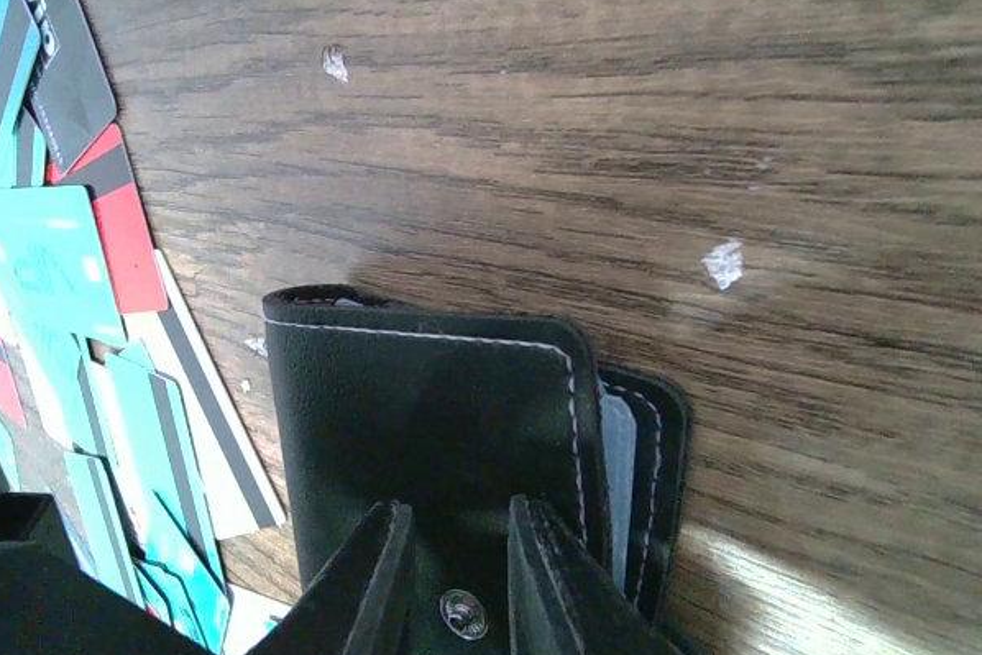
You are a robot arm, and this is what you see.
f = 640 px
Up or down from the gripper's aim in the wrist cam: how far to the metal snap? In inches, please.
Down by 0.8 inches.
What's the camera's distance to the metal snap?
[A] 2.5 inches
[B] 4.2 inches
B
